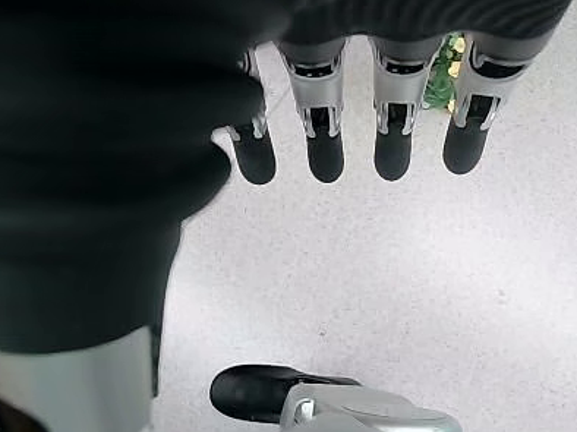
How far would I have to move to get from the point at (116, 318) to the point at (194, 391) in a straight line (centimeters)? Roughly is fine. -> Roughly 53 cm.
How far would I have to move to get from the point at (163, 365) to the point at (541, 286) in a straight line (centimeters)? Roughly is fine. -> Roughly 48 cm.
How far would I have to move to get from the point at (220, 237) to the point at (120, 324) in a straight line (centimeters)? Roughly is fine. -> Roughly 55 cm.
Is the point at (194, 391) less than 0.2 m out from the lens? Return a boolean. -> False
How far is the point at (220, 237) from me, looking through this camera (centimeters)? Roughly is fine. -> I'd say 61 cm.
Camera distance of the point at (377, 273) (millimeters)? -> That's 572 mm.
